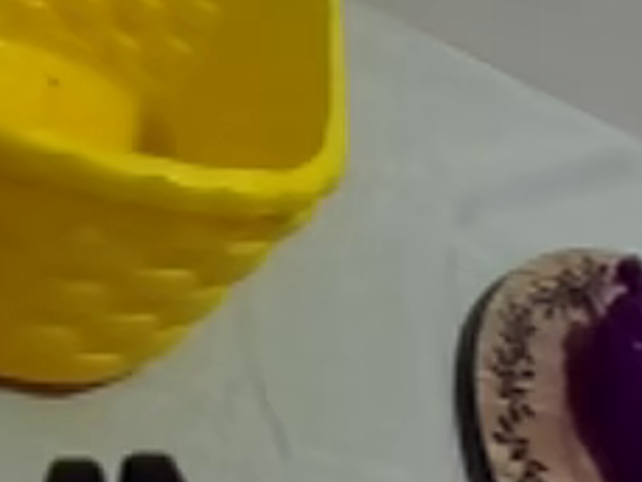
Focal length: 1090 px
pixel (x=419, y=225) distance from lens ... 52.9 cm.
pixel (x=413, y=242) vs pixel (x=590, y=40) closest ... Pixel (x=413, y=242).
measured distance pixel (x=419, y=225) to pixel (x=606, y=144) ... 23.6 cm.
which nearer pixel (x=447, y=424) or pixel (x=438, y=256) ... Pixel (x=447, y=424).
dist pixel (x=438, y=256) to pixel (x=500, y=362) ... 7.5 cm.
